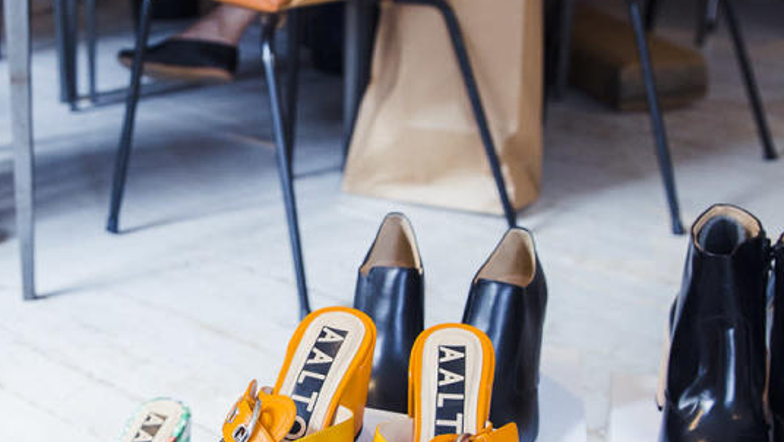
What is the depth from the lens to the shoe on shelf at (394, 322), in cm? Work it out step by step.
Edges: (392, 212), (384, 411)
True size across the view ≈ 19.2 cm
Size in the image = √((392 - 384)² + (411 - 212)²) = 199 px
Focal length ≈ 1390 px
Distance from the camera = focal length × true size / size in the image = 1390 × 19.2 / 199 = 134.1 cm
